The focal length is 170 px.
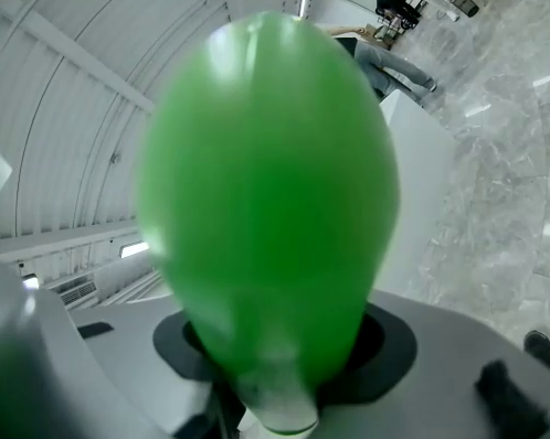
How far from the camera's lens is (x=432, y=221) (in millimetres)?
782

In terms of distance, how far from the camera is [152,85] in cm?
141.9

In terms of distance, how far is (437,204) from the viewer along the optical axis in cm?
76.9

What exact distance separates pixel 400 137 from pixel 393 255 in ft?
2.16

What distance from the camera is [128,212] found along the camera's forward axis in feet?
7.31

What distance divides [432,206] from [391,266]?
1.462 feet

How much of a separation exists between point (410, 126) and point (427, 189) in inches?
15.15

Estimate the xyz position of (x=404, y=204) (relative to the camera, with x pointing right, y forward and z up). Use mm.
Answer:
(702, 761, 66)

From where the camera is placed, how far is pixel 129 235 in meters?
2.42

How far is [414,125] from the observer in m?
0.69

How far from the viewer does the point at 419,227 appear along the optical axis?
785mm

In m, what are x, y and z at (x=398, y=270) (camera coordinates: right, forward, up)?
(0.702, 0.819, -0.314)

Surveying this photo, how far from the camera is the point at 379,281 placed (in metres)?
0.83

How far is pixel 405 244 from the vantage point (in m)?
0.80

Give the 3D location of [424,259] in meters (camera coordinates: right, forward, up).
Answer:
(0.907, 0.807, -0.273)
